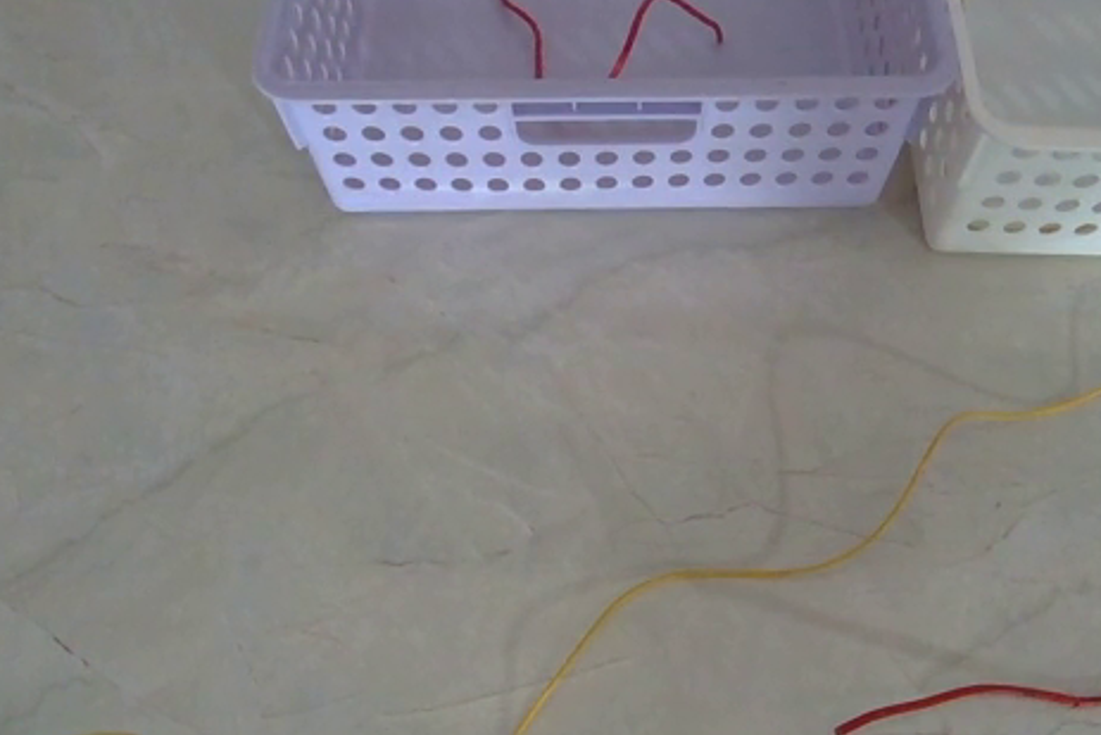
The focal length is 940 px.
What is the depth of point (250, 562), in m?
0.34
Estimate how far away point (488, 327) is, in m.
0.38
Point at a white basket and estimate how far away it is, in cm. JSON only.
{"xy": [391, 63], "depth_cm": 44.1}
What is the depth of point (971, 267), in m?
0.40
